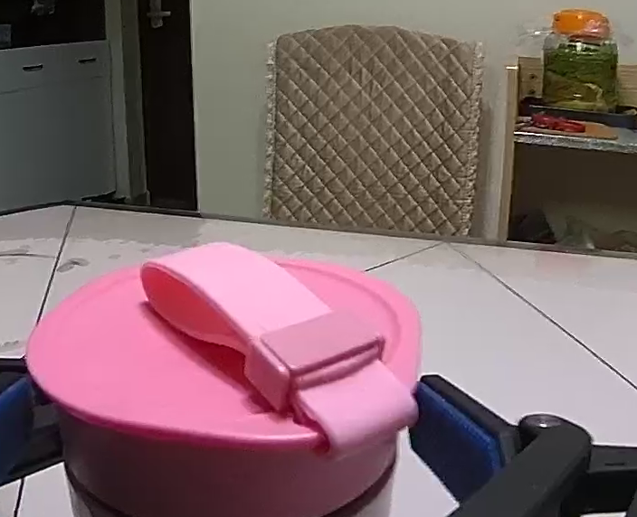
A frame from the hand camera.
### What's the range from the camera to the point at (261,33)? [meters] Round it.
1.44

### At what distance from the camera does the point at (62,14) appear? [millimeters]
2938

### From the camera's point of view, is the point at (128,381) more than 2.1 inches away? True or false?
true

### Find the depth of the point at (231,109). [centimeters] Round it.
152

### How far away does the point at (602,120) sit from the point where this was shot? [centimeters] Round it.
109

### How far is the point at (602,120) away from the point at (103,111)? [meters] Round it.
2.52

